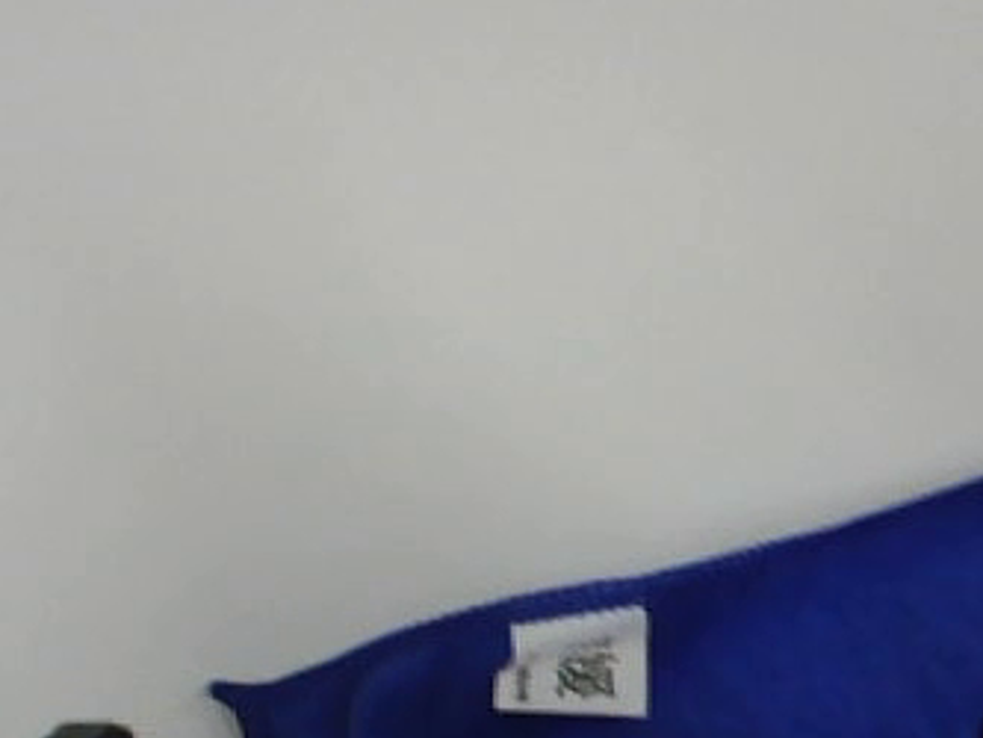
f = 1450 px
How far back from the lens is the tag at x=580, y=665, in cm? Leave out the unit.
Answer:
28.5
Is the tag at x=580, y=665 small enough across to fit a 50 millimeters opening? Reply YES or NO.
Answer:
YES.
